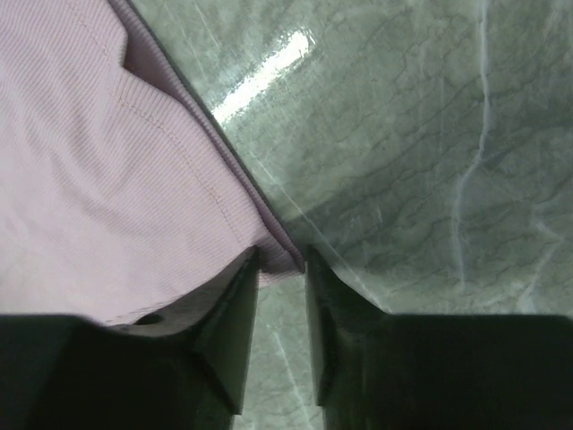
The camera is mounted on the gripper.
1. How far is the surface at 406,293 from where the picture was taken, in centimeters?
14.5
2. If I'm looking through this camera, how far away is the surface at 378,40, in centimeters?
10.6
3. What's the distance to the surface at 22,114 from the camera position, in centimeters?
16.9
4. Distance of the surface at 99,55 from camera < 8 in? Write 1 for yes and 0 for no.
1
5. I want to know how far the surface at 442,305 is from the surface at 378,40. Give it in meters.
0.103
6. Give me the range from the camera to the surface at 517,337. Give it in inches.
1.3
